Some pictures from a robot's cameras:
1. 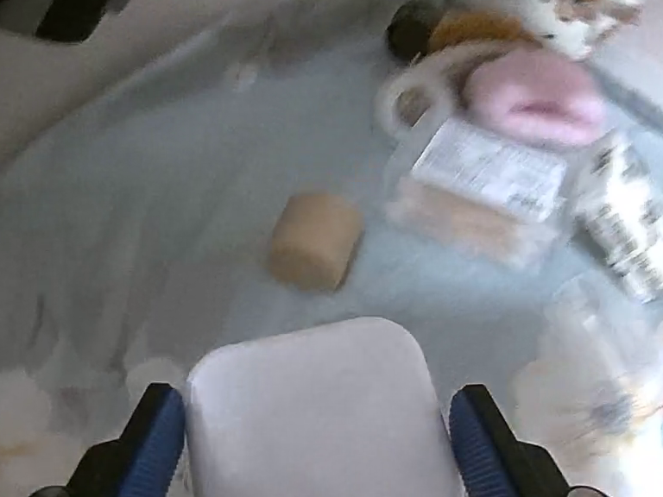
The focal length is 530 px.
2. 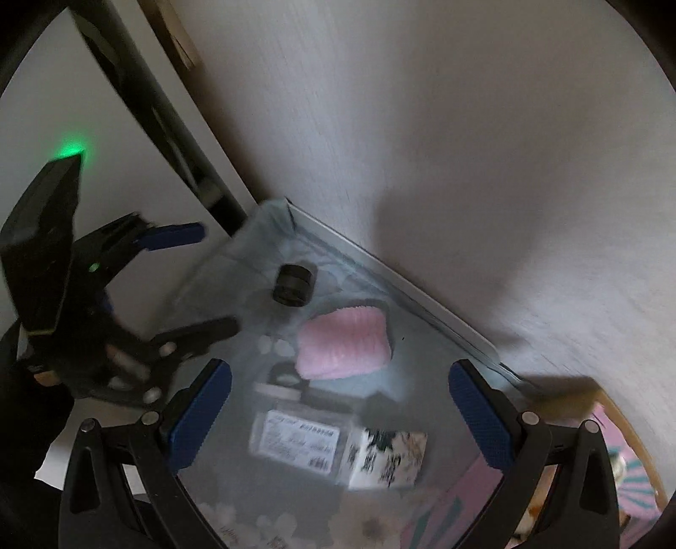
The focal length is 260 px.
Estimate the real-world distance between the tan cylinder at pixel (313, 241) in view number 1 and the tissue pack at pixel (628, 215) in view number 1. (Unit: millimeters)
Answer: It comes to 116 mm.
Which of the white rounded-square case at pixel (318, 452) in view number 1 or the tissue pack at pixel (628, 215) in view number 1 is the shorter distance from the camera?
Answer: The white rounded-square case, by the look of it.
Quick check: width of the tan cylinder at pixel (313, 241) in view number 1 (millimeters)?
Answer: That'd be about 32 mm.
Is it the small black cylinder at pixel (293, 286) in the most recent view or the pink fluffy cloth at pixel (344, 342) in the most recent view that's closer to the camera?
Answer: That's the pink fluffy cloth.
